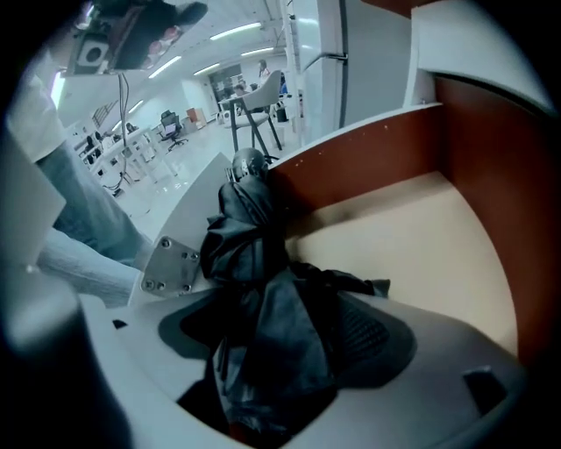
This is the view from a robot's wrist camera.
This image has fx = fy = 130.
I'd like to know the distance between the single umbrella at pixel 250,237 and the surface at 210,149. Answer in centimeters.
242.9 cm
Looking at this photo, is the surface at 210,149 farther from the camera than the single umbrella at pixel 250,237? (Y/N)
Y
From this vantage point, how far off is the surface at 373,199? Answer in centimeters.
17.0 cm
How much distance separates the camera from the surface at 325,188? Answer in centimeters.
18.6 cm
